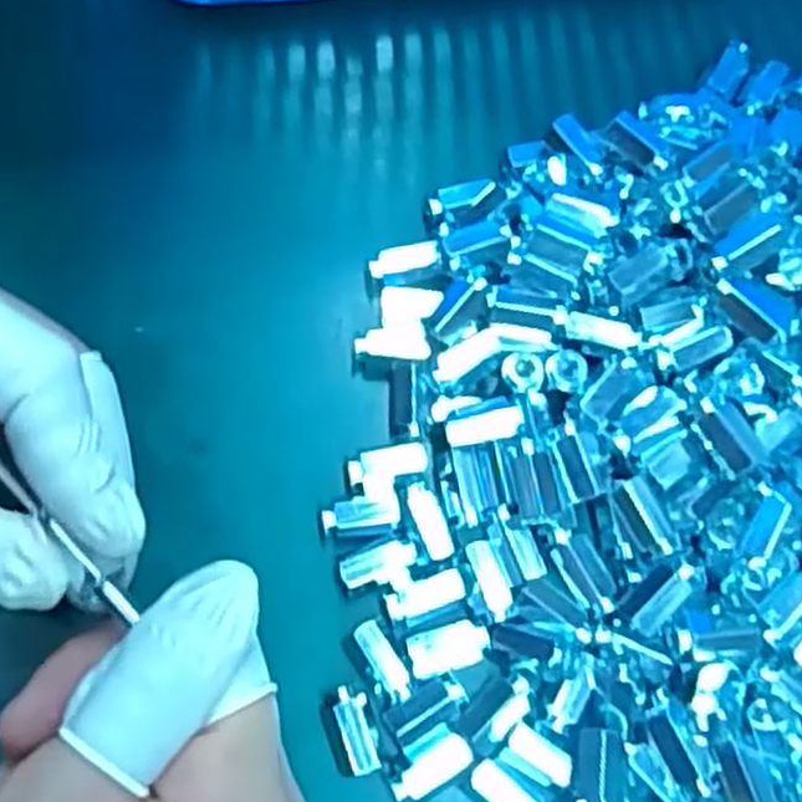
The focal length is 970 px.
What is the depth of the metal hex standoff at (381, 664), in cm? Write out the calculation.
Endpoints: (358, 625), (406, 699)
Real span ≈ 2.3 cm
Apparent span = √((406 − 358)² + (699 − 625)²) = 88 px
Depth = focal length × real span / apparent span = 970 × 2.3 / 88 = 25.4 cm
